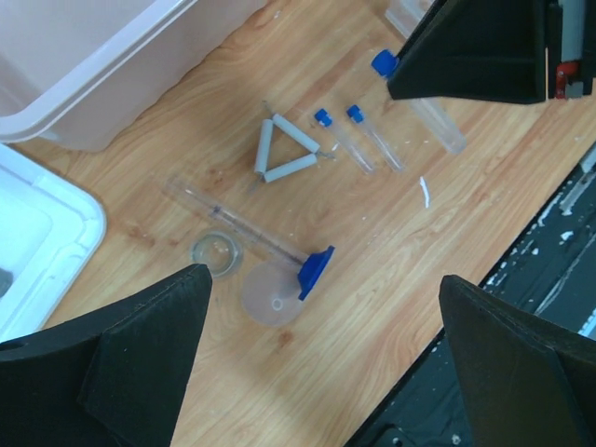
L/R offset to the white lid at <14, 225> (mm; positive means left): 280
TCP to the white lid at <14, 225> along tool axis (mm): 143
